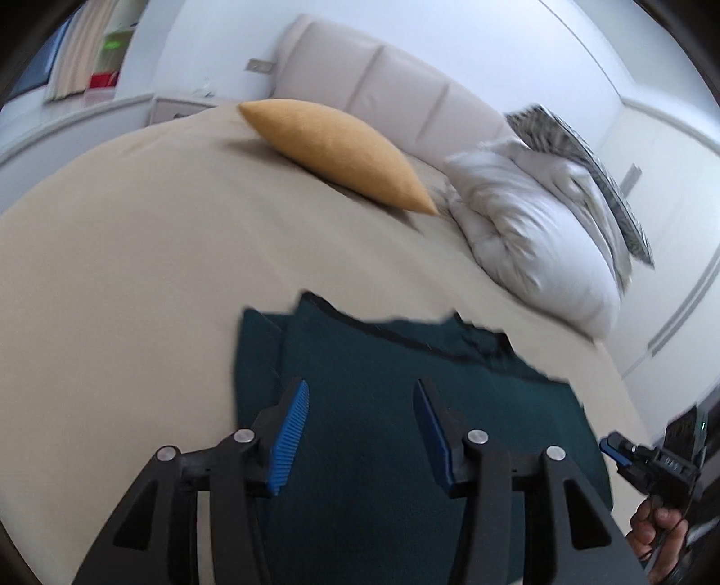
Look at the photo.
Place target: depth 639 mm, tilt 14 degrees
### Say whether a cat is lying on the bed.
No, there is no cat on the bed.

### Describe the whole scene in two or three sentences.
A gripper with black arms and blue pads is held over a bed with a beige sheet, where a dark green garment lies. Further back are a mustard-yellow pillow, a bunched white duvet and a patterned pillow near a padded headboard. A hand holding another dark gripper-like device is visible at the right edge.

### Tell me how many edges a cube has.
A cube has 12 edges.

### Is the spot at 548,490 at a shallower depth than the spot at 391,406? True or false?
true

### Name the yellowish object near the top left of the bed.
It is a pillow.

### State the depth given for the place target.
The depth given is 639 mm.

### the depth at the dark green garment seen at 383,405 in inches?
7.3

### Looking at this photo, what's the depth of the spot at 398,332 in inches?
10.2

